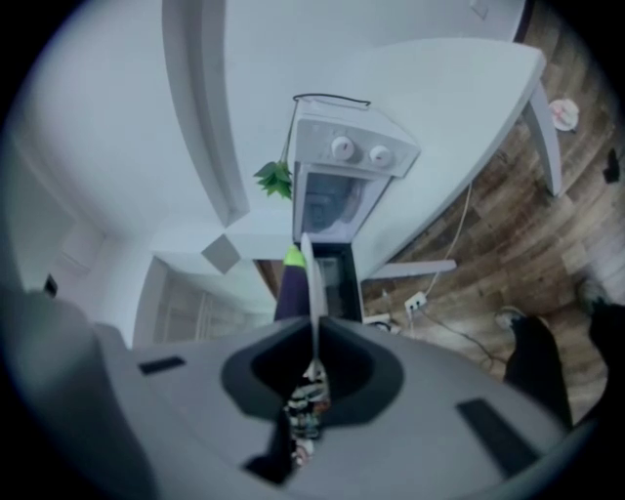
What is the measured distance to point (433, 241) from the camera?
865mm

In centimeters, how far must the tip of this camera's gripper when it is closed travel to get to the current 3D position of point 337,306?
40.6

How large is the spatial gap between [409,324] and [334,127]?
1.439 metres

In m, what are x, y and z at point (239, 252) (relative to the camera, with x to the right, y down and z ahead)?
(-0.605, 0.047, 1.109)

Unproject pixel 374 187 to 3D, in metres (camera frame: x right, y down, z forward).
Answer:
(0.152, -0.150, 0.350)

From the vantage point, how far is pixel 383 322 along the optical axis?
1321 mm

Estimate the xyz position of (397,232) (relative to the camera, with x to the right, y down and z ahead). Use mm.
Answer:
(196, -32, 323)

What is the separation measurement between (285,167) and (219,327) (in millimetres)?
4035

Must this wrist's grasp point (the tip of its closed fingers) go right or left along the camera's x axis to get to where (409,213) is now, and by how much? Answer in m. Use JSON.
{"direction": "right", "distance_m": 0.209}

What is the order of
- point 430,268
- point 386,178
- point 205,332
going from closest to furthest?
point 386,178, point 430,268, point 205,332

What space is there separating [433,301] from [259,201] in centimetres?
139.0

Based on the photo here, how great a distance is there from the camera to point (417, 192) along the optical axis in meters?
0.254

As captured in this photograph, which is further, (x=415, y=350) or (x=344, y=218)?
(x=344, y=218)

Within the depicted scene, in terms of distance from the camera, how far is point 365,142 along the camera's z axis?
0.703 feet

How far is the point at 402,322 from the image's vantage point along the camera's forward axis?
1129 millimetres

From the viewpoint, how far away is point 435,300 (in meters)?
0.837

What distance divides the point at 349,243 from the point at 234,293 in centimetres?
267.2

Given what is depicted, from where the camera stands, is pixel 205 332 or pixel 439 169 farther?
pixel 205 332

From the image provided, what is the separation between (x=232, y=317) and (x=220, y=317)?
73.6cm

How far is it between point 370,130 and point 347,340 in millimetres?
282

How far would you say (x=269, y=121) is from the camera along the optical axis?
0.511 metres

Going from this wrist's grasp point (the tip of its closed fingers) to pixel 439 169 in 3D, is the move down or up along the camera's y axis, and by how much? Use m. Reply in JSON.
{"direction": "up", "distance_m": 0.187}

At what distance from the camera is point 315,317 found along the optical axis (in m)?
0.100

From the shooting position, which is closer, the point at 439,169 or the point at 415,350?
the point at 415,350

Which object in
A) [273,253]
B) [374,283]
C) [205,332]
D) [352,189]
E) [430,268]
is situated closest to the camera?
[352,189]

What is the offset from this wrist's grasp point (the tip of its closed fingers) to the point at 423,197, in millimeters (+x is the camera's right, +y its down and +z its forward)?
(216, -147, 134)

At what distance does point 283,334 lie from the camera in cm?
7.5
